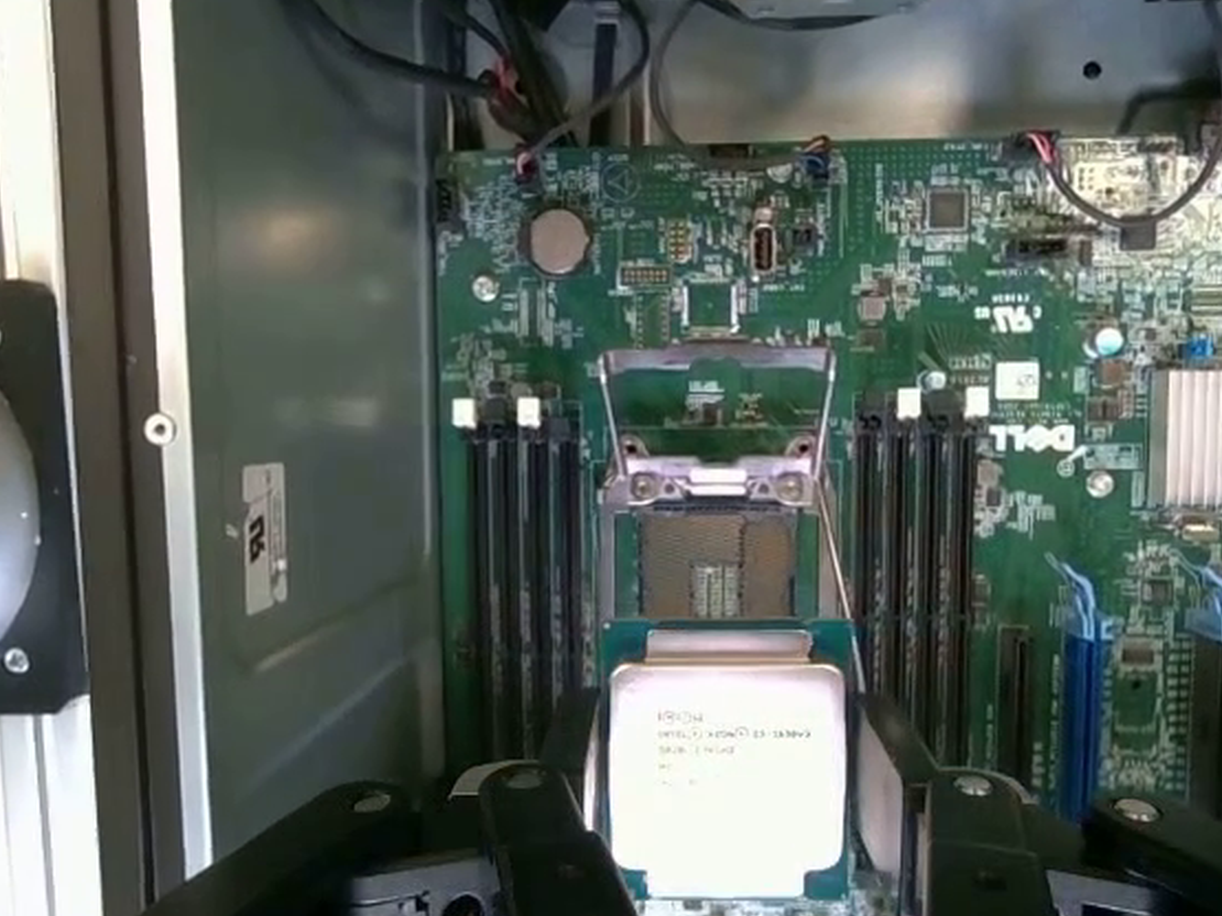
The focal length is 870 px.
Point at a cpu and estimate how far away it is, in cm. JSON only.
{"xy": [725, 778], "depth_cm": 13.8}
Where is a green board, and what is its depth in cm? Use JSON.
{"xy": [985, 595], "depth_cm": 27.6}
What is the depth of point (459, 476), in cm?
28.4
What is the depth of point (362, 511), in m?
0.229
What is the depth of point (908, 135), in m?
0.279
